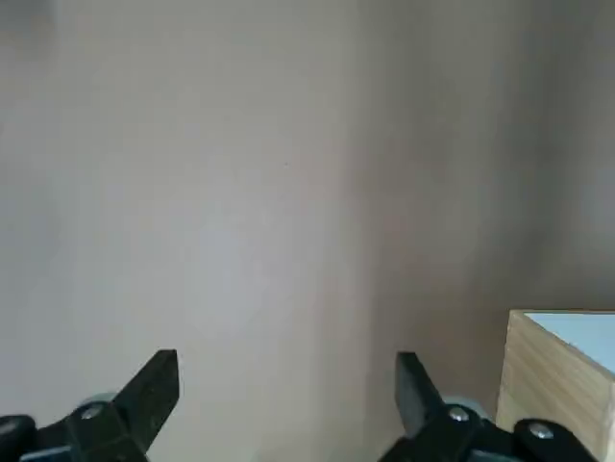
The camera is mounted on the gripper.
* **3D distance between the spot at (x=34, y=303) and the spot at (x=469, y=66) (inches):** 28.9
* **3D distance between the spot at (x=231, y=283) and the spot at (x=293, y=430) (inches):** 10.7
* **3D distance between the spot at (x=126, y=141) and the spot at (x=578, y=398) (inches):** 26.3
